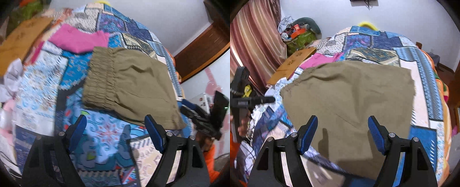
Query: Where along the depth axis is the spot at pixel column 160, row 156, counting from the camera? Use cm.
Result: 12.5
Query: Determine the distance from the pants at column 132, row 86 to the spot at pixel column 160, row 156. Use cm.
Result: 16.1
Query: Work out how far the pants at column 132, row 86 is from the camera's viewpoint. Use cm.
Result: 18.1
